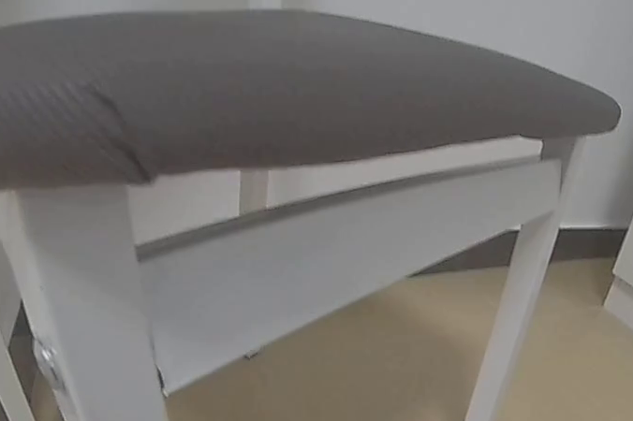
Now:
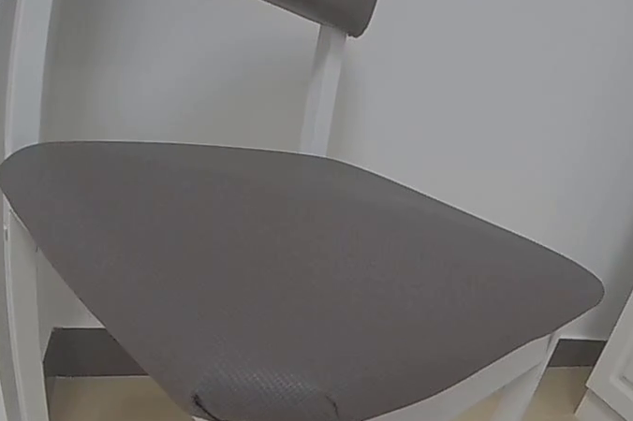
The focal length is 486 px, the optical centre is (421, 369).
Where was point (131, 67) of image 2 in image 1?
out of view
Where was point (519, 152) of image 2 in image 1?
[508, 20]
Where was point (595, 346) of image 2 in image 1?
[617, 233]
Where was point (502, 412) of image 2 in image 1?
[515, 282]
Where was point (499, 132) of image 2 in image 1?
[483, 0]
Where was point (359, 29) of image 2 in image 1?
out of view
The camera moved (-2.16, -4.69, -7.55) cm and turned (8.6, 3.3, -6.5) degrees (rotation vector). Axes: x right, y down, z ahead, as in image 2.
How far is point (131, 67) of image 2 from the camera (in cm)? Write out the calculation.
Same point in image 1: out of view, so can't triangulate
Estimated depth ~ 52.2 cm
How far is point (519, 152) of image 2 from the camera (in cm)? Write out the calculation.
Same point in image 1: (508, 20)
Lens distortion: too large to triangulate
Estimated depth ~ 89.1 cm
